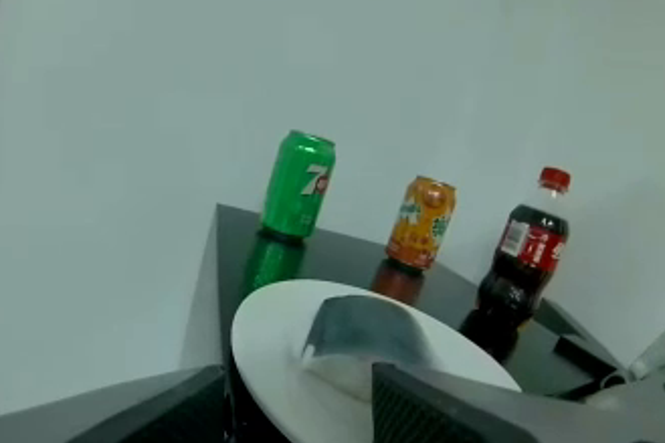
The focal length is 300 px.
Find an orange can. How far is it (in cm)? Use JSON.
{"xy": [429, 199], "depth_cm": 35.3}
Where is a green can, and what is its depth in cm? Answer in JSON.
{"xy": [308, 160], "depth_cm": 31.5}
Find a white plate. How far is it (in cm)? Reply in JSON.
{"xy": [330, 425], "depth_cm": 9.4}
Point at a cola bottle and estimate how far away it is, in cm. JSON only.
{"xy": [532, 245], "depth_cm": 23.5}
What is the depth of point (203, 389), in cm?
7.7
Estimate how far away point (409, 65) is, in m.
0.497
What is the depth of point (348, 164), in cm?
49.8
